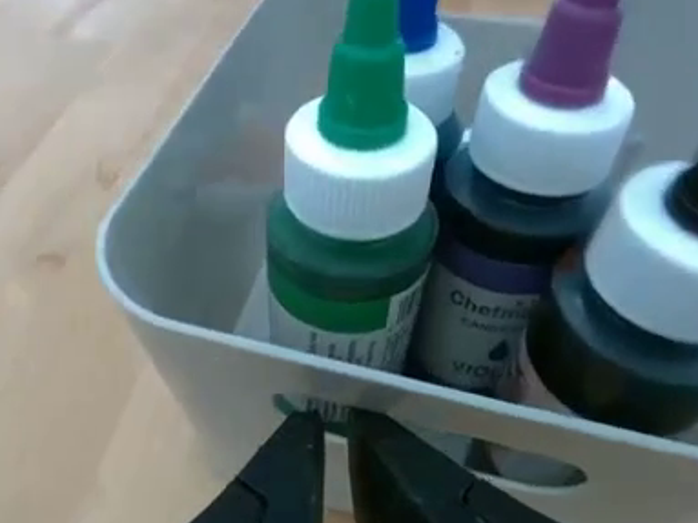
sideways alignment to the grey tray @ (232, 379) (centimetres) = 1.8 left
